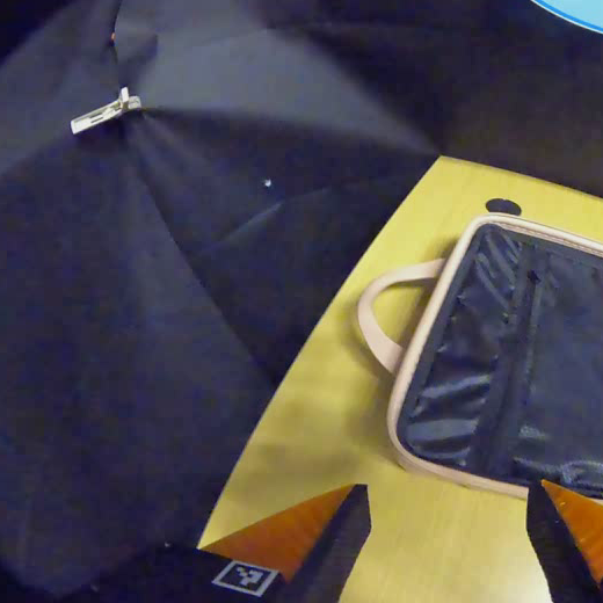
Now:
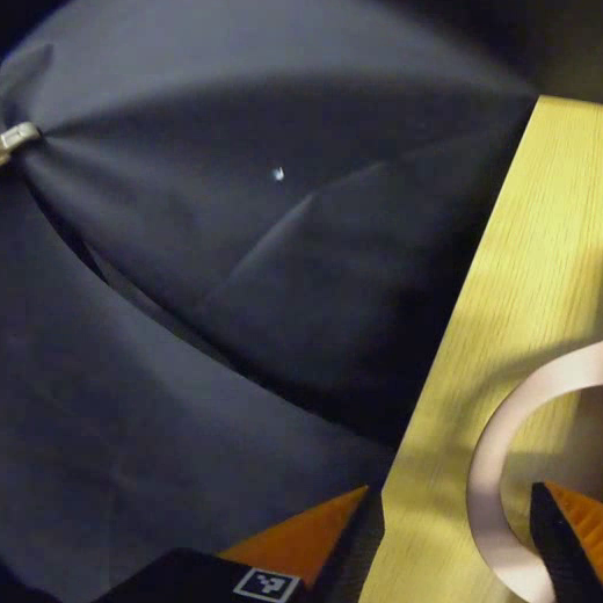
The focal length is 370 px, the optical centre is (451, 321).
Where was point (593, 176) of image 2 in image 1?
[453, 207]
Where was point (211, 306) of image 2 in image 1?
[203, 256]
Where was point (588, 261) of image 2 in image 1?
[429, 250]
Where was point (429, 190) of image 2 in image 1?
[354, 209]
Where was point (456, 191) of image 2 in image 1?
[371, 212]
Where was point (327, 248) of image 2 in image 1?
[285, 235]
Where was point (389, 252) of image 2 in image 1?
[322, 243]
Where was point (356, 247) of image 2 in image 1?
[303, 237]
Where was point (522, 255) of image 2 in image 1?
[399, 242]
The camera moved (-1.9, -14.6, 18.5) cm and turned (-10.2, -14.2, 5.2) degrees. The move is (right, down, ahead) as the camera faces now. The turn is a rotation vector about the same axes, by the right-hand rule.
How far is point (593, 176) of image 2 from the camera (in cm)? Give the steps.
Same point in image 1: (453, 207)
Lens distortion: too large to triangulate
Depth by eye ~ 28.8 cm
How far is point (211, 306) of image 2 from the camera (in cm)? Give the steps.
Same point in image 1: (203, 256)
Lens distortion: too large to triangulate
Depth by eye ~ 30.6 cm
